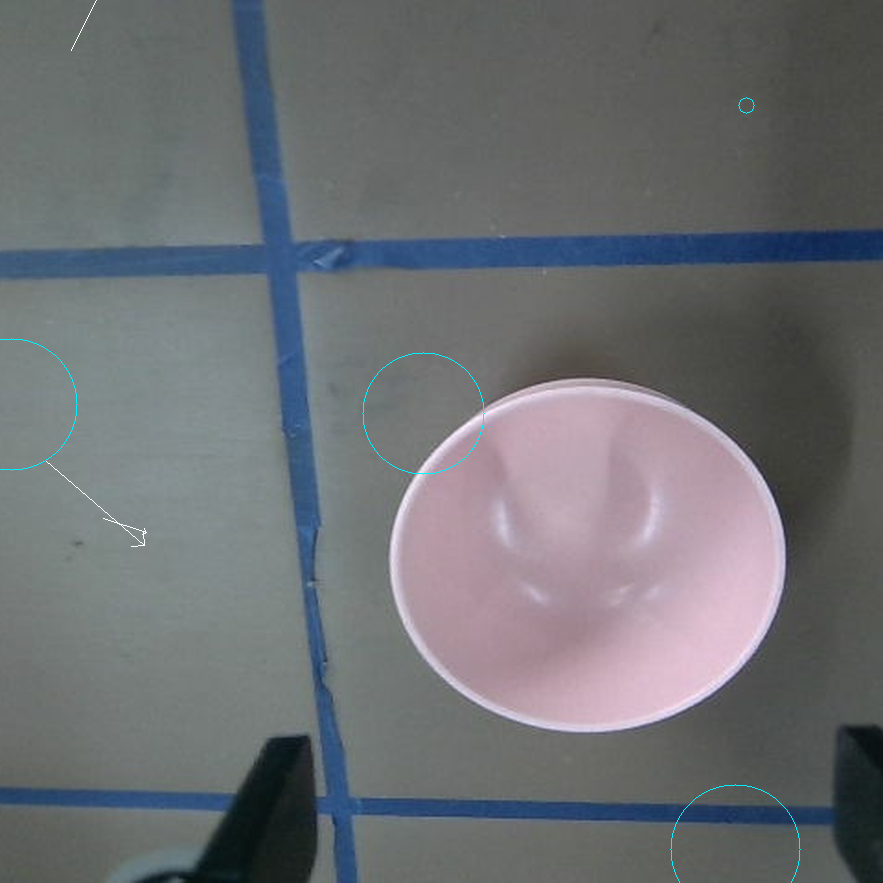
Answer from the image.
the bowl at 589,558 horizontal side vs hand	right
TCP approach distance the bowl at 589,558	0.14m
